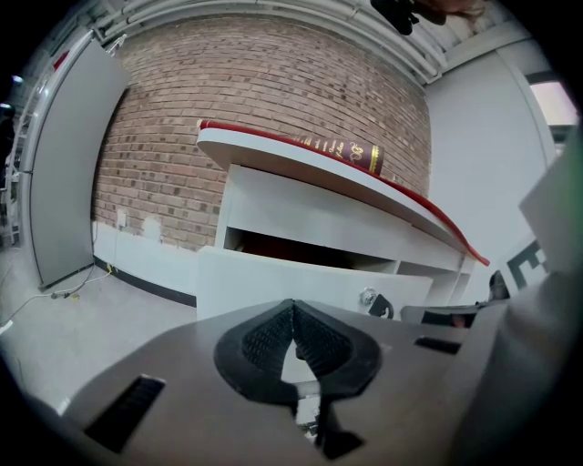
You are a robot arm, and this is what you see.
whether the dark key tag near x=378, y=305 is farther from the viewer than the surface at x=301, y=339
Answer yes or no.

yes

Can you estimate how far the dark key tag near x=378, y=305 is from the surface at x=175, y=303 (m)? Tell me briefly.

That's roughly 1.049 meters.

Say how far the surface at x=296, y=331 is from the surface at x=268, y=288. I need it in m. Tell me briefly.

Close to 0.043 meters.

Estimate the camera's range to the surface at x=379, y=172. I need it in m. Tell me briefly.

It's about 0.125 meters away.

